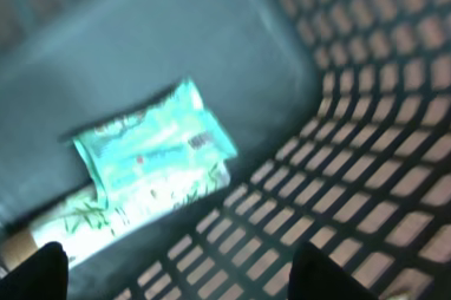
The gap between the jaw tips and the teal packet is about 10.2 inches.
